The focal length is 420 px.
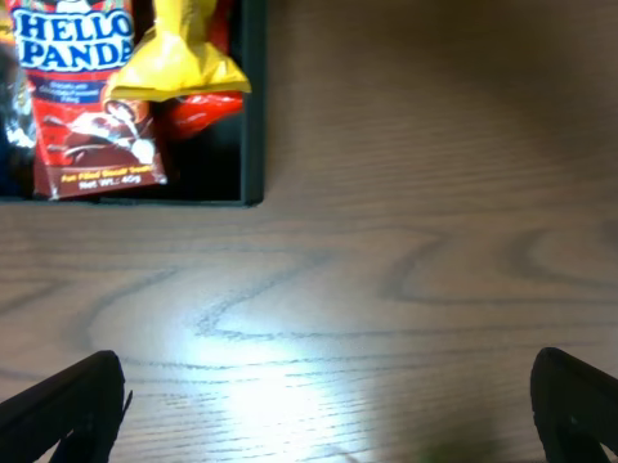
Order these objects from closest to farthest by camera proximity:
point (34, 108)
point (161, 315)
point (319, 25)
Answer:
point (34, 108)
point (319, 25)
point (161, 315)

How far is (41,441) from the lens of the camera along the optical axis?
7.4cm

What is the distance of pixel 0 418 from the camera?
0.225 ft

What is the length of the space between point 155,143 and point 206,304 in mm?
134

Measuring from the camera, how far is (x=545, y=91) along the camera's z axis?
0.974 feet

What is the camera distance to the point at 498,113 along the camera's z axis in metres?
0.30

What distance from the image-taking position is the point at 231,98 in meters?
0.24

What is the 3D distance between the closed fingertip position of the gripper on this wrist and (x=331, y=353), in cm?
22.9

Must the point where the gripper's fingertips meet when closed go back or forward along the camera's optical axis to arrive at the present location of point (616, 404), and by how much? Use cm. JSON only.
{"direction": "back", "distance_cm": 3.0}

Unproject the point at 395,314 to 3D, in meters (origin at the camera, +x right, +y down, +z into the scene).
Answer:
(0.066, 0.063, 0.313)

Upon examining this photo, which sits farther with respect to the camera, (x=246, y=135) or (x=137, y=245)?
(x=137, y=245)

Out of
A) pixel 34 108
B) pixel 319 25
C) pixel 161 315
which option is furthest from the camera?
pixel 161 315

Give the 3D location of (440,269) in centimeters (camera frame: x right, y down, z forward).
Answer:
(9.9, 2.8, 31.0)

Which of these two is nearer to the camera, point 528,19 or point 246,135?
point 246,135

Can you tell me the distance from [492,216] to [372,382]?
0.508 ft

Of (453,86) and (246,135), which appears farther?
(453,86)

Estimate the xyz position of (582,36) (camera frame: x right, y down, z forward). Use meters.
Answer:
(0.198, -0.141, 0.293)

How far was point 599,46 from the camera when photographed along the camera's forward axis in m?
0.29

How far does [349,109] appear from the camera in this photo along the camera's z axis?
0.30 metres

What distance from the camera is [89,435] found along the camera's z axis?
0.09 metres

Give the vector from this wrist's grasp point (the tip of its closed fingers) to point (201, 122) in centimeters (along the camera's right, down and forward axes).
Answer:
(-6.7, -10.0, 15.8)

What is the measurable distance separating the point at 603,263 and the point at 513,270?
71mm

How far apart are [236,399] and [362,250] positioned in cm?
14.9

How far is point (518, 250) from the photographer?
12.17 inches

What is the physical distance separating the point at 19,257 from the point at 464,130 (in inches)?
13.19

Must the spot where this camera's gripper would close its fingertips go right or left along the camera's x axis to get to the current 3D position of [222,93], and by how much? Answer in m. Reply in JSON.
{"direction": "left", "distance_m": 0.052}

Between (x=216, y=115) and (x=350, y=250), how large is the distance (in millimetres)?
133
